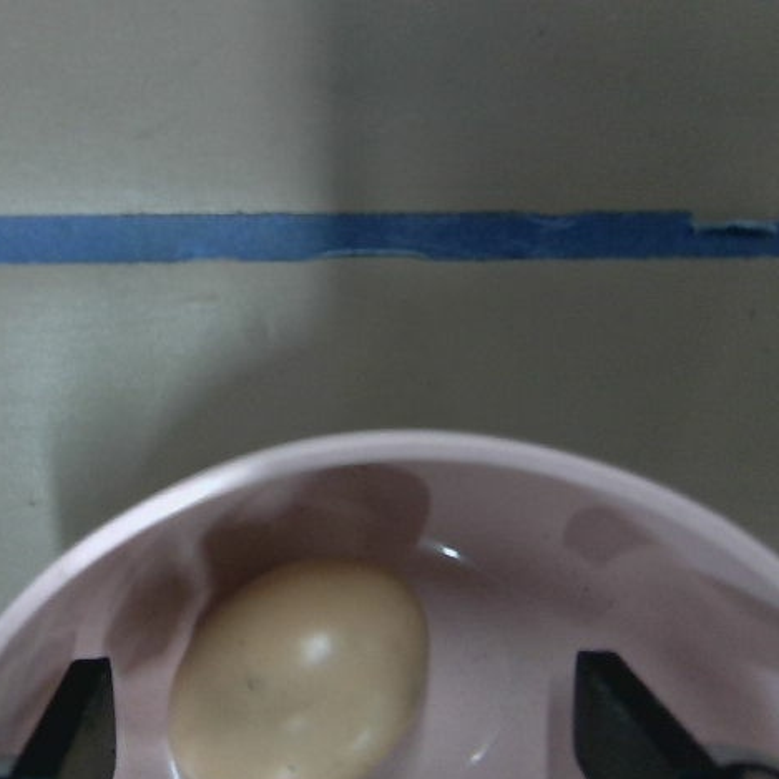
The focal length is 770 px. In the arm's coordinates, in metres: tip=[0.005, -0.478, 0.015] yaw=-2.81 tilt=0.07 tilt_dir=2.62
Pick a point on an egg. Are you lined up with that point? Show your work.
Egg: at (298, 688)
Going straight down, the gripper lands at: (338, 677)
Offset right in the image ≈ -0.009 m
Offset up in the image ≈ 0.002 m
Image right, in the arm's axes = (cos(yaw), sin(yaw)) = (cos(-2.81), sin(-2.81)) = (-0.946, -0.326)
Image up, in the arm's axes = (-sin(yaw), cos(yaw)) = (0.326, -0.946)
Move = offset right × image right + offset up × image up = -0.009 × (-0.946, -0.326) + 0.002 × (0.326, -0.946) = (0.009, 0.001) m
New position = tip + move = (0.005, -0.478) + (0.009, 0.001) = (0.014, -0.477) m
Length of the move = √(0.009² + 0.001²) = 0.009 m
Lined up (within 0.02 m)? 0.009 < 0.02, so yes
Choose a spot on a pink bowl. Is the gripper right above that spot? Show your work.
Pink bowl: at (542, 555)
Going straight down, the gripper lands at: (338, 677)
Offset right in the image ≈ 0.046 m
Offset up in the image ≈ 0.020 m
Image right, in the arm's axes = (cos(yaw), sin(yaw)) = (cos(-2.81), sin(-2.81)) = (-0.946, -0.326)
Image up, in the arm's axes = (-sin(yaw), cos(yaw)) = (0.326, -0.946)
Move = offset right × image right + offset up × image up = 0.046 × (-0.946, -0.326) + 0.020 × (0.326, -0.946) = (-0.037, -0.034) m
New position = tip + move = (0.005, -0.478) + (-0.037, -0.034) = (-0.032, -0.512) m
Length of the move = √((-0.037)² + (-0.034)²) = 0.050 m
Lined up (within 0.02 m)? 0.050 ≥ 0.02, so no
